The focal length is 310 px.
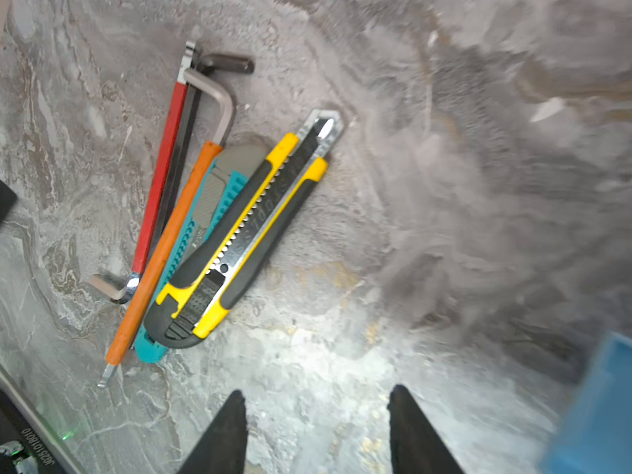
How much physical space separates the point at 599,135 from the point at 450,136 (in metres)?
0.057

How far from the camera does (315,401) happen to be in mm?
173

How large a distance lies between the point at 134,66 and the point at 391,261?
0.784 feet

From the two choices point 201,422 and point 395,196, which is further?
point 201,422

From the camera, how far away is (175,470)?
0.209m

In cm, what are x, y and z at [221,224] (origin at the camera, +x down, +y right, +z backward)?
(-0.7, -5.4, -17.3)

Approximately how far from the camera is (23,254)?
0.284m

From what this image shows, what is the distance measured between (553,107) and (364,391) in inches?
6.08

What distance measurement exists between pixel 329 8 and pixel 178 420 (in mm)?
264

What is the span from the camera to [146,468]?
219 millimetres

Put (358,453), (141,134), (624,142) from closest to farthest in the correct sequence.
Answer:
(624,142) → (358,453) → (141,134)

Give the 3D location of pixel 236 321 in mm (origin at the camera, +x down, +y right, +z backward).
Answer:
(50, -51, -194)

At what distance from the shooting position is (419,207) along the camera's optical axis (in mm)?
155

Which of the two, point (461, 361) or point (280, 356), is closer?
point (461, 361)

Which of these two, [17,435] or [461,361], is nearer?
[461,361]

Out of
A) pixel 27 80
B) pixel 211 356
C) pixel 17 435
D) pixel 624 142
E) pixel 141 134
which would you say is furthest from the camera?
pixel 27 80

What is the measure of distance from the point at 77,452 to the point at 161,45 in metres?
0.310

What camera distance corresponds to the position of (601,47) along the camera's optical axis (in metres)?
0.130

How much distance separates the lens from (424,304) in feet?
0.503

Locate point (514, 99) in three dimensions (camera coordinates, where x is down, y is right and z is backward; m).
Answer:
(-0.059, 0.091, -0.141)

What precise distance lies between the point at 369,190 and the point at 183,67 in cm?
14.9

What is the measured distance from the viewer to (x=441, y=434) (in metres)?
0.149

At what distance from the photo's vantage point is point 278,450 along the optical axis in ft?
0.593
